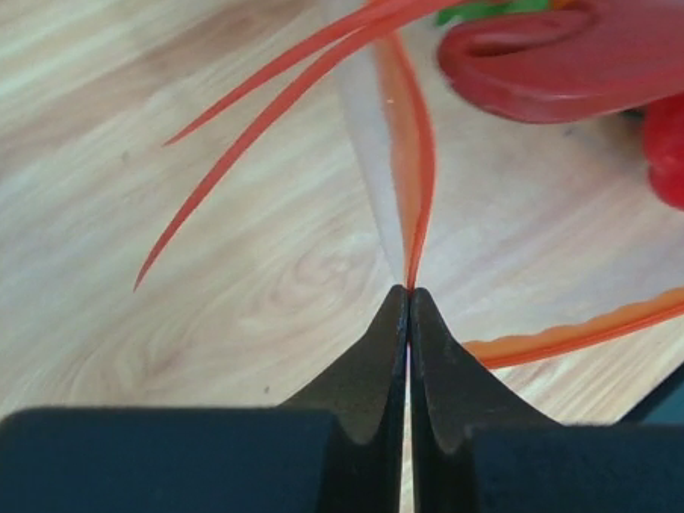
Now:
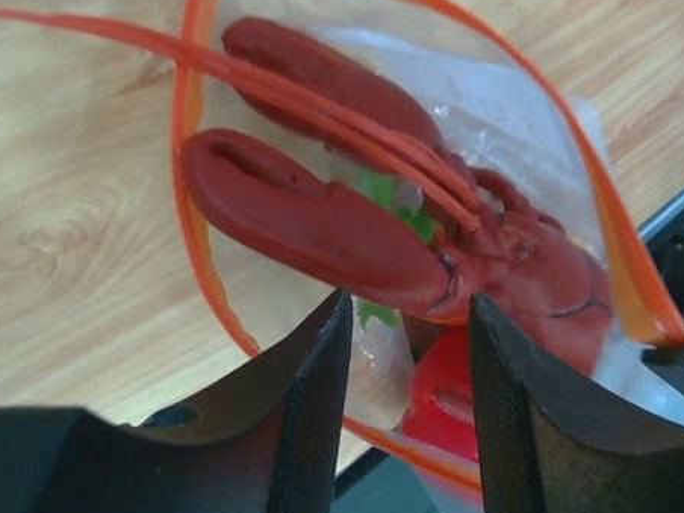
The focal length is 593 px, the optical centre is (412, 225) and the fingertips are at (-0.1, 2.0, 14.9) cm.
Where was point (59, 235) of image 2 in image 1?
[347, 257]
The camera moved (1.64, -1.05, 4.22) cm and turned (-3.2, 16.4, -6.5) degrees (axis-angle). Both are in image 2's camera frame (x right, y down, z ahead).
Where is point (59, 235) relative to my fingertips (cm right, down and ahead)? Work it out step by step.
In image 1: (347, 257)
Lens distortion: small
Corrected for the turn = (347, 257) rotated by (3.2, -16.4, 6.5) degrees = (163, 207)
Parallax in x = 163 - 59 = 104 px
Pixels from centre = 163 - 412 = -249 px
Depth = (focal length × move right - pixels from centre × move ahead) / parallax = (593 × 1.64 - (-249) × 4.22) / 104 = (972.52 - (-1050.78)) / 104 = 2023.3 / 104 = 19.5 cm
Right of the camera ≈ -11.8 cm
Down from the camera ≈ 0.3 cm
From the fingertips = (right, down, depth) - fingertips = (-11.8, 0.3, 19.5) - (-0.1, 2.0, 14.9) = (-11.7, -1.7, 4.6) cm
If I closed now, would that point be between the fingertips? no
